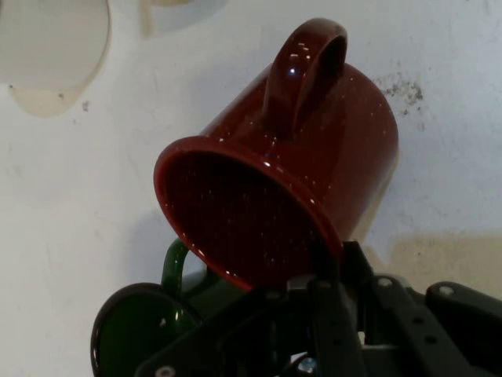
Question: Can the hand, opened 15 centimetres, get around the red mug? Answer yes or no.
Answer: Yes.

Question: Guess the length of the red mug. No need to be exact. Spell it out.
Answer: Eleven centimetres.

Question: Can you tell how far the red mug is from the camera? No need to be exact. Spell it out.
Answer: Sixteen centimetres.

